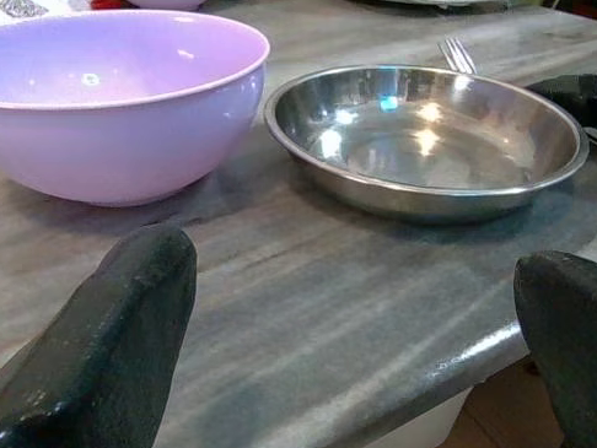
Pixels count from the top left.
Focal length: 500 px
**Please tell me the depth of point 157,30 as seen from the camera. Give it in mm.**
That's 276 mm.

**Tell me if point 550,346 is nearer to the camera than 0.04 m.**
nope

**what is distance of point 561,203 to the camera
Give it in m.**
0.242 m from the camera.

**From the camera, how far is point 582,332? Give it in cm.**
Depth: 7.6 cm.

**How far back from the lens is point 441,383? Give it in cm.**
The depth is 16.0 cm.

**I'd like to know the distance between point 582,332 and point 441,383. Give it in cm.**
I get 9.2 cm.

